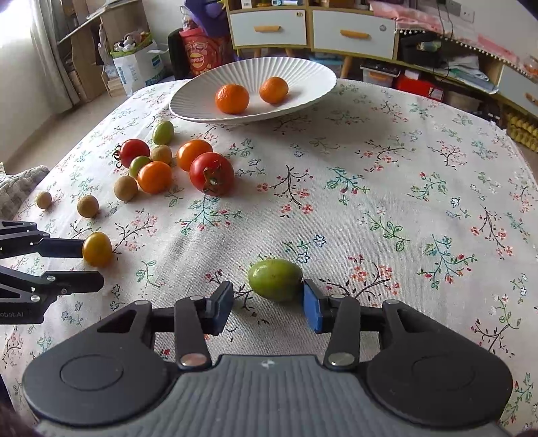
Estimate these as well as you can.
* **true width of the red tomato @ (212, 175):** 4.0 cm.
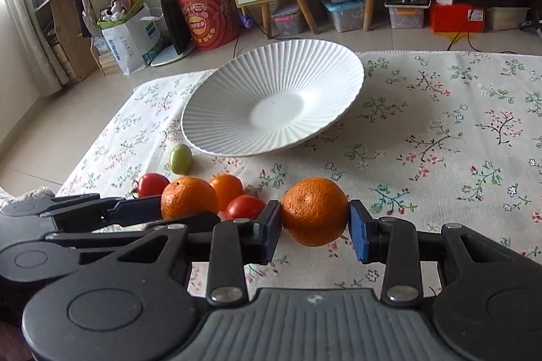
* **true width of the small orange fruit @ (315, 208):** 3.1 cm.
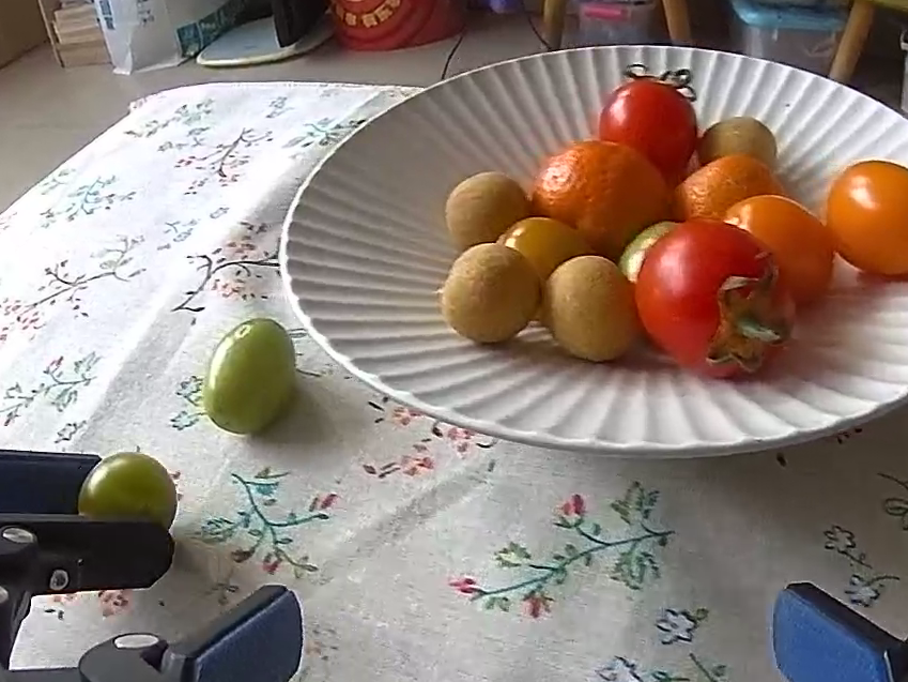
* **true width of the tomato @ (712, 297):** 3.8 cm.
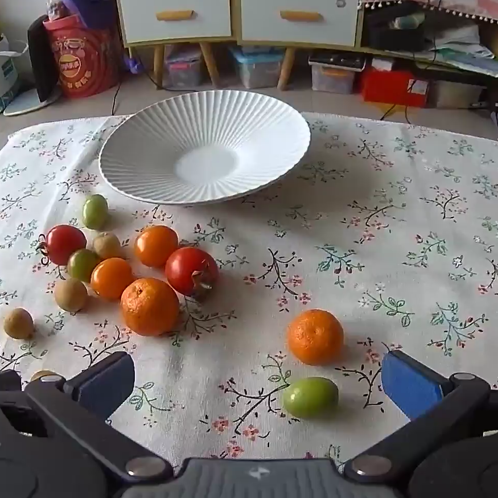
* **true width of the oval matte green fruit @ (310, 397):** 3.5 cm.
